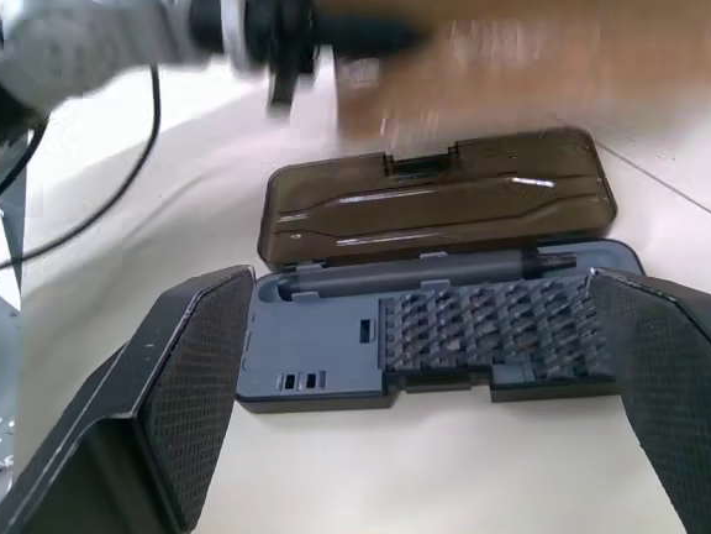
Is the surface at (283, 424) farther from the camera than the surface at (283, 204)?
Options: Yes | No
No

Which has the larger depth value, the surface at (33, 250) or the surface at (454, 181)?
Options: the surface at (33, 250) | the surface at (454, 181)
the surface at (33, 250)

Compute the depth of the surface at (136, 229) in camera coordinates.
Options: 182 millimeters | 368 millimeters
368 millimeters

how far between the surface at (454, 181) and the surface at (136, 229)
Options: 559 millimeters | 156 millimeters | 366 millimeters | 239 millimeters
239 millimeters

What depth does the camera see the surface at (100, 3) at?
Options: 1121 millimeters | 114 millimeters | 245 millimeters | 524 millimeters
245 millimeters

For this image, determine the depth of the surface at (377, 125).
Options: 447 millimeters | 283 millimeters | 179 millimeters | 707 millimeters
283 millimeters

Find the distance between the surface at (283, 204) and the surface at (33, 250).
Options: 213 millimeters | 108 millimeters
213 millimeters

